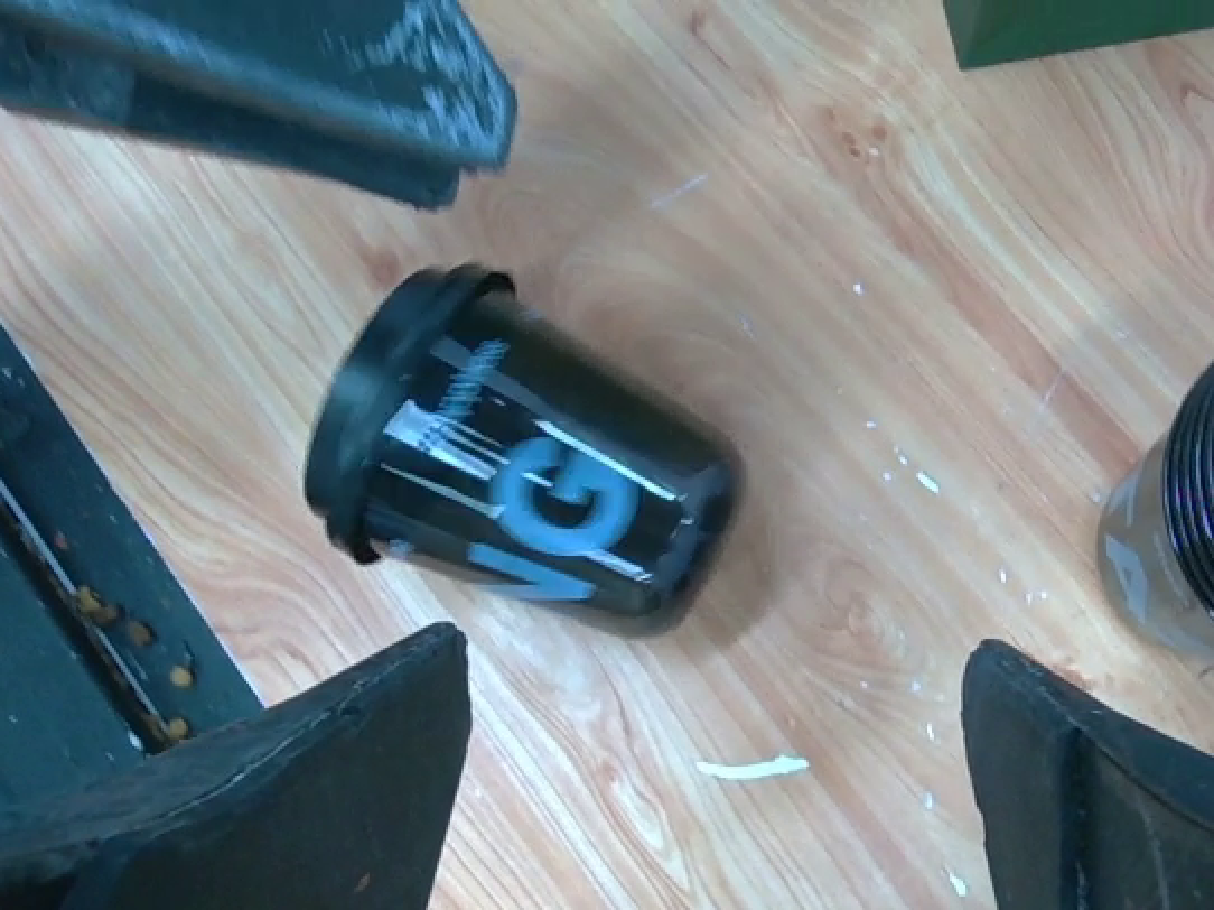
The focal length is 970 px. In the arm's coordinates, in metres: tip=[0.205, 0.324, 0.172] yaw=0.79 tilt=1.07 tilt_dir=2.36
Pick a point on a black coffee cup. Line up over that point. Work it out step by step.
Black coffee cup: pixel (507, 469)
Going straight down, the gripper lands at: (742, 687)
Error right in the image ≈ -0.056 m
Error up in the image ≈ 0.050 m
Image right, in the arm's axes = (cos(yaw), sin(yaw)) = (cos(0.79), sin(0.79)) = (0.704, 0.710)
Image up, in the arm's axes = (-sin(yaw), cos(yaw)) = (-0.710, 0.704)
Move = error right × image right + error up × image up = -0.056 × (0.704, 0.710) + 0.050 × (-0.710, 0.704) = (-0.075, -0.005) m
Target = tip + move = (0.205, 0.324) + (-0.075, -0.005) = (0.130, 0.319) m
Length of the move = √((-0.075)² + (-0.005)²) = 0.075 m
Lined up before the move (within 0.02 m)? 0.075 ≥ 0.02, so no
